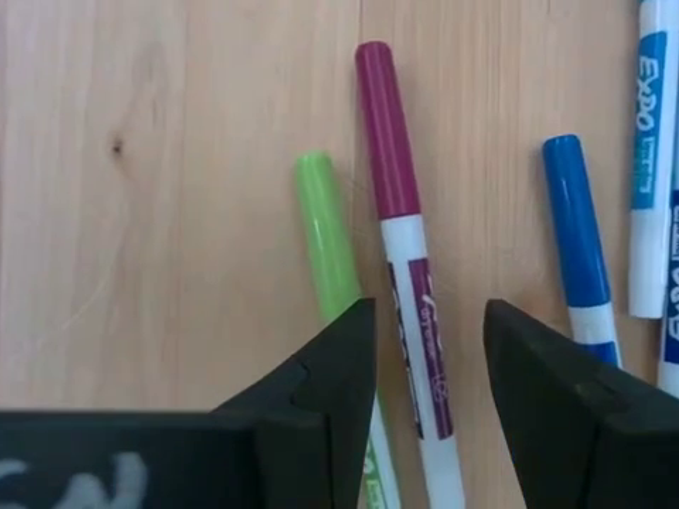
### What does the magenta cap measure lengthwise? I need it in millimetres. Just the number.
46

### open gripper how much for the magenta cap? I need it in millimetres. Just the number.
10

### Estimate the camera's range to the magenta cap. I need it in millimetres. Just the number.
119

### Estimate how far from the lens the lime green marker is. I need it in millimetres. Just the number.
117

